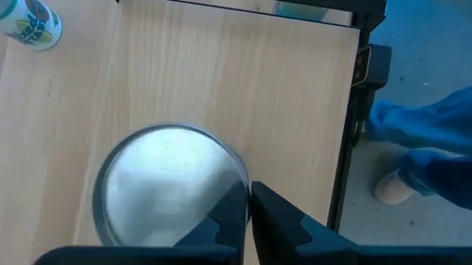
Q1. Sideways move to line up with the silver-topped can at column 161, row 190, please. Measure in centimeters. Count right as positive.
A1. -4

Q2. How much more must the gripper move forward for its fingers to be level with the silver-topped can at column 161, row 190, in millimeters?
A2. 8

